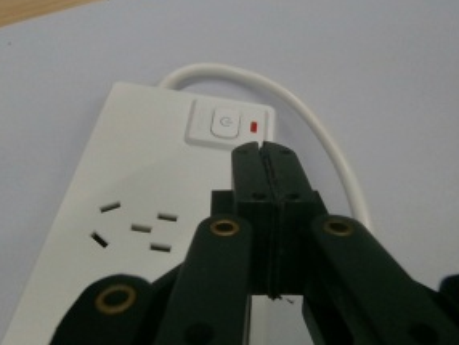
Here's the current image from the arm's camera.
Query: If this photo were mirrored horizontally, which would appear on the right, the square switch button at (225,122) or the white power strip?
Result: the white power strip
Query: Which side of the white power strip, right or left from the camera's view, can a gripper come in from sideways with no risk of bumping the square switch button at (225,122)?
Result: left
